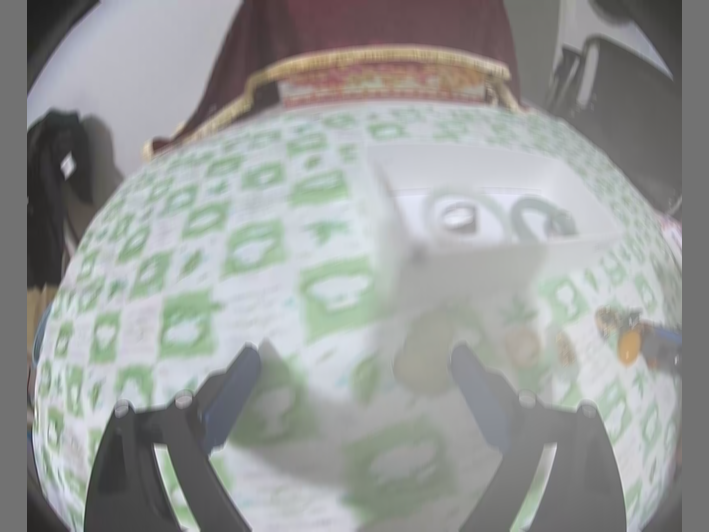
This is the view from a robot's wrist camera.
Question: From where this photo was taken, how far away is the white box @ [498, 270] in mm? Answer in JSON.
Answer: {"answer_mm": 110}

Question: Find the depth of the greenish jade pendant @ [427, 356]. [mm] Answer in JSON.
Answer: {"answer_mm": 113}

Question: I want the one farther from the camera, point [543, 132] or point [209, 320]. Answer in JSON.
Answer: {"answer": "point [543, 132]"}

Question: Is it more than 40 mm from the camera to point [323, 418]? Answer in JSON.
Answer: {"answer": true}

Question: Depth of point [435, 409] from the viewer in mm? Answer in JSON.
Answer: {"answer_mm": 97}

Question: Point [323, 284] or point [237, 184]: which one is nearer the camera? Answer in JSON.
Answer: {"answer": "point [323, 284]"}

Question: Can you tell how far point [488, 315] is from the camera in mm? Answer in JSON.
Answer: {"answer_mm": 124}

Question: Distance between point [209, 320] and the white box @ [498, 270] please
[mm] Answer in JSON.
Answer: {"answer_mm": 155}

